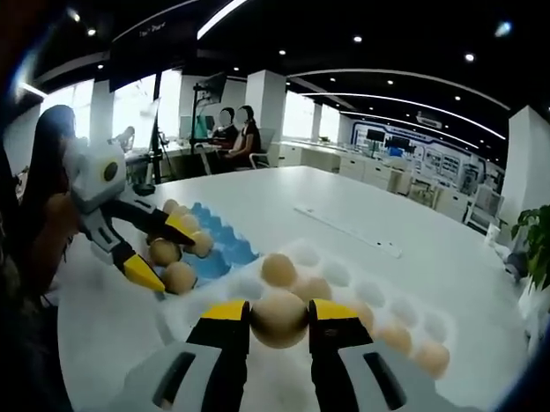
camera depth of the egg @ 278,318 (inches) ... 3.7
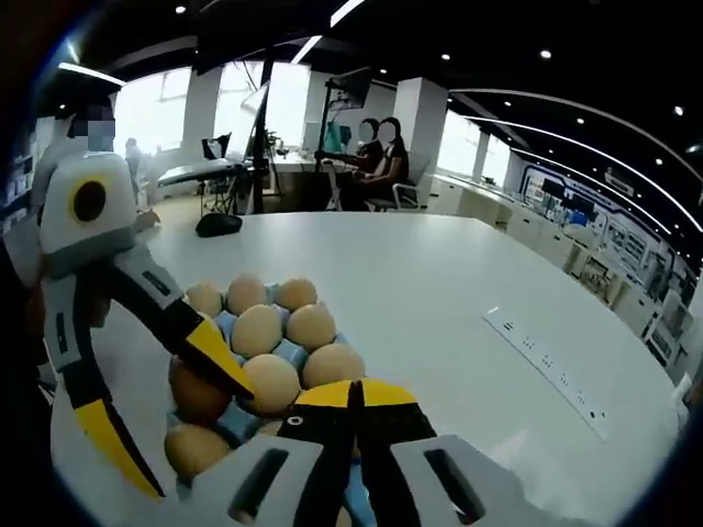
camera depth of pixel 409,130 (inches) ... 131.9
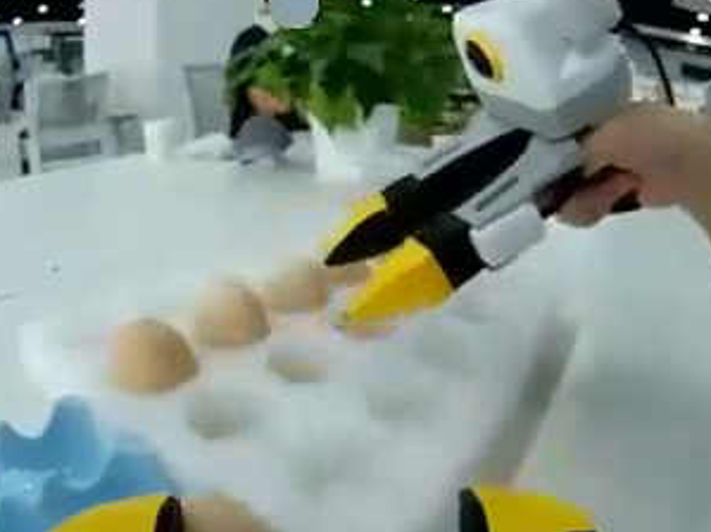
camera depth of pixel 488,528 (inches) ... 3.6
